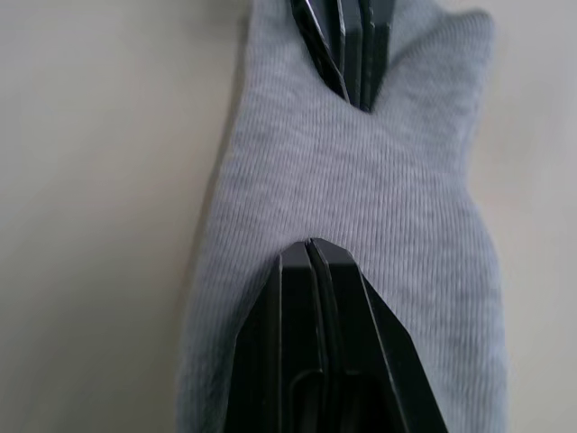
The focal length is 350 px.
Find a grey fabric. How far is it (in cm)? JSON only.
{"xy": [373, 184], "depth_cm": 10.4}
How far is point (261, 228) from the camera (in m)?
0.092
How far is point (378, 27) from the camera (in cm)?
11.0
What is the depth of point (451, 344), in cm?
8.4
